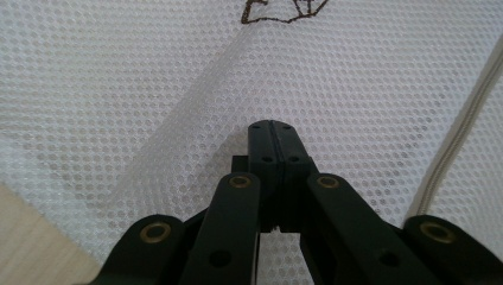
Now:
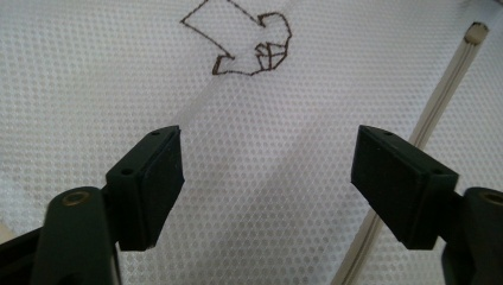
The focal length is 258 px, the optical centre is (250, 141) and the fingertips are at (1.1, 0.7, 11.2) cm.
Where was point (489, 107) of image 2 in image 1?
out of view
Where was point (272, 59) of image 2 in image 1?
[311, 4]
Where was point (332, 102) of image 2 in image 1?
[382, 56]
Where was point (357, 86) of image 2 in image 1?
[410, 36]
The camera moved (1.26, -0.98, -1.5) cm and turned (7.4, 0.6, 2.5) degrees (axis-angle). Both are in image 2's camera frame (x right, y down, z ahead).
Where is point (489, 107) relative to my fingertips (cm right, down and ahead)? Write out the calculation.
In image 1: out of view, so can't triangulate
Depth ≈ 16.7 cm
Right of the camera ≈ 15.7 cm
Down from the camera ≈ -2.3 cm
Offset = (right, down, depth) − fingertips = (15.7, -2.3, 16.7) − (1.1, 0.7, 11.2) = (14.6, -3.0, 5.5) cm
Between the fingers? no
